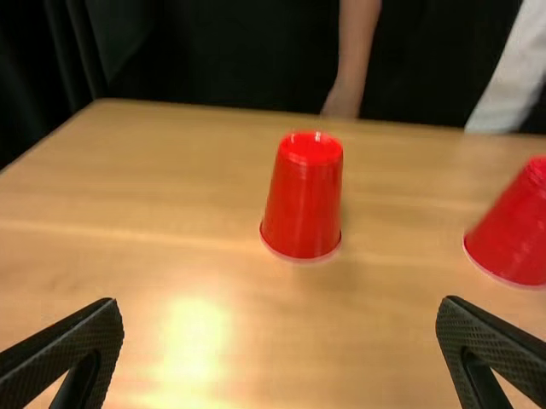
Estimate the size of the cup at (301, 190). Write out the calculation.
True span: about 13.1 cm
Edge pixels: (300, 259), (303, 131)
Span in pixels = sqrt((303 - 300)^2 + (259 - 131)^2) = 128 px
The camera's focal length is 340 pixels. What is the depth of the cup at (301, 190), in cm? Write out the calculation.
Distance from the camera = focal length * true span / span in pixels = 340 * 13.1 / 128 = 34.8 cm
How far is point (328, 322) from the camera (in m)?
0.298
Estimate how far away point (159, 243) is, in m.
0.361
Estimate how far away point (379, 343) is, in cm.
28.4
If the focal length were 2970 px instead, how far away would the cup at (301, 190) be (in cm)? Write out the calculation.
Distance from the camera = focal length * true span / span in pixels = 2970 * 13.1 / 128 = 304.0 cm
